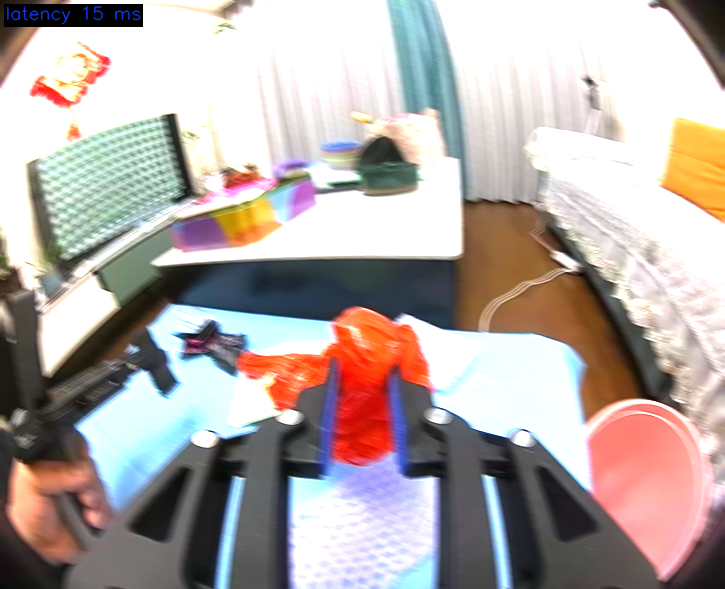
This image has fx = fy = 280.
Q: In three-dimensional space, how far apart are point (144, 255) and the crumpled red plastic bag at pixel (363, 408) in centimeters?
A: 150.3 cm.
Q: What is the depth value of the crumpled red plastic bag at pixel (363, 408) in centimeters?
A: 12.3 cm.
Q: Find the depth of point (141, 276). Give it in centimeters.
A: 109.0 cm.
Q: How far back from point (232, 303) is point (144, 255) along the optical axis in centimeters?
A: 65.9 cm.
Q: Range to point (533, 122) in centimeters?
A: 140.8 cm.
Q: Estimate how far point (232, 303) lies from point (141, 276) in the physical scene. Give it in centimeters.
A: 112.7 cm.
